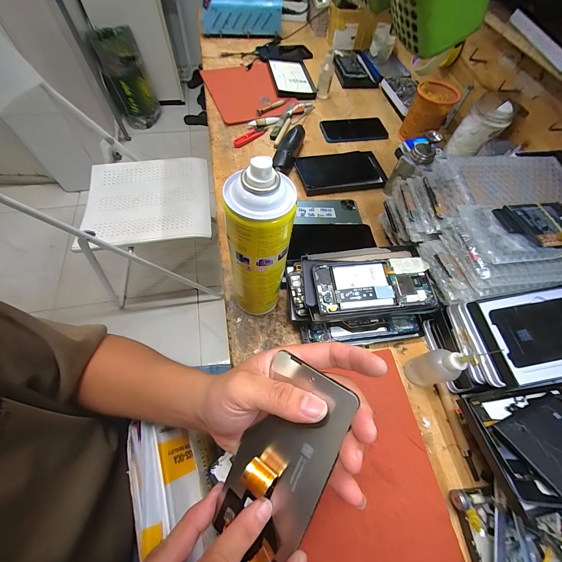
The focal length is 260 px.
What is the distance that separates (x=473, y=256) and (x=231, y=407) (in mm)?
306

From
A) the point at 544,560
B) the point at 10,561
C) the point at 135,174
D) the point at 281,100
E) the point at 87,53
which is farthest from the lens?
the point at 87,53

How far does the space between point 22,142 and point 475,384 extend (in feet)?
5.591

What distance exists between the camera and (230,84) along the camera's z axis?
31.55 inches

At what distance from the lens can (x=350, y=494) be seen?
0.524ft

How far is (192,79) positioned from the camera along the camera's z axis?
5.185 ft

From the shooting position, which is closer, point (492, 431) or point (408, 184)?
point (492, 431)

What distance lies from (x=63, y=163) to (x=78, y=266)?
0.478 m

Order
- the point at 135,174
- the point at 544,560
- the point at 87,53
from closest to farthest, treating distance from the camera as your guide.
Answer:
the point at 544,560 < the point at 135,174 < the point at 87,53

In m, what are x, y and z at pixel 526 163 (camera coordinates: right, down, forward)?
(0.342, -0.164, 0.355)

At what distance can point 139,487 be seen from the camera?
0.292 meters

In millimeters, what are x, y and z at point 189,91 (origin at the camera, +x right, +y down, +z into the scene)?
(-628, -1292, 1742)

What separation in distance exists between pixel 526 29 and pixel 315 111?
1.211ft

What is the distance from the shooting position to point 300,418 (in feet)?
0.572

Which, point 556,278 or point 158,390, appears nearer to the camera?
point 158,390

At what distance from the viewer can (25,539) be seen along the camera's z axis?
210 mm

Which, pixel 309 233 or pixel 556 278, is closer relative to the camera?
pixel 556 278

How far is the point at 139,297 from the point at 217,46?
913 millimetres

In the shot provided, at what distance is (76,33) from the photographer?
1285 millimetres

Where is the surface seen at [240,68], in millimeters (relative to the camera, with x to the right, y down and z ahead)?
(-110, -576, 692)

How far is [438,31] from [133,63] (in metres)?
1.625

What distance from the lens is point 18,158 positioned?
1147 mm

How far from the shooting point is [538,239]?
274mm
